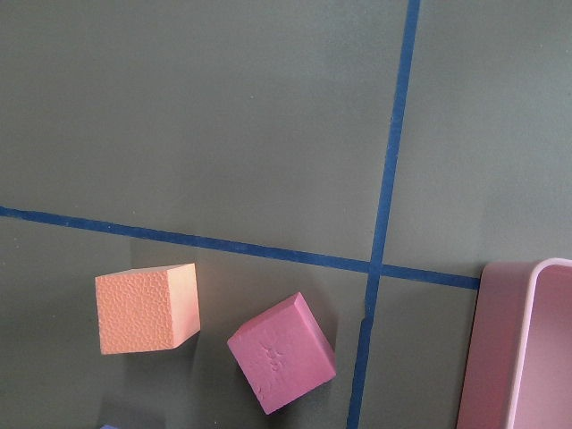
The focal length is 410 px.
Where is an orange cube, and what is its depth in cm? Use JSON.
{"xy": [148, 307], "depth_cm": 31.7}
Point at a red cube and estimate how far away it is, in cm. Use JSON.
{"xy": [281, 351], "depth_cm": 30.8}
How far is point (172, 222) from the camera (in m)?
0.379
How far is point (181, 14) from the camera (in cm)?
38.3
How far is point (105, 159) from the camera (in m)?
0.387
